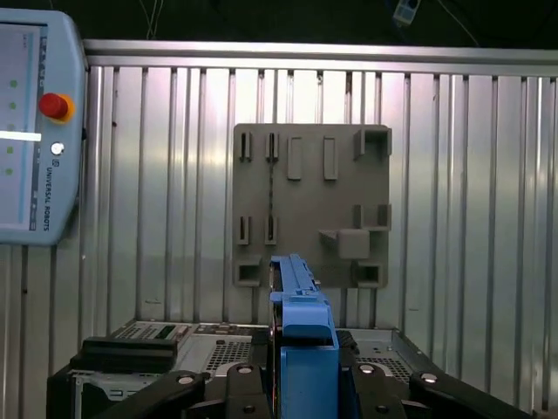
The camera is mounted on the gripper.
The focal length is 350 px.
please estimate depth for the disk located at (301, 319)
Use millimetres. Approximately 130 mm
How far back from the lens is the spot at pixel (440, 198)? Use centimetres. Approximately 46.8 cm
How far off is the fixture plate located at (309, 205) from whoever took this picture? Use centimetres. Approximately 45.9 cm
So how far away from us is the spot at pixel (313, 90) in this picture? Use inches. Approximately 18.5 in
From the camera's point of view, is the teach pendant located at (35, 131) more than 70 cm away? No
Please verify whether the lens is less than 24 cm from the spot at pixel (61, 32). No
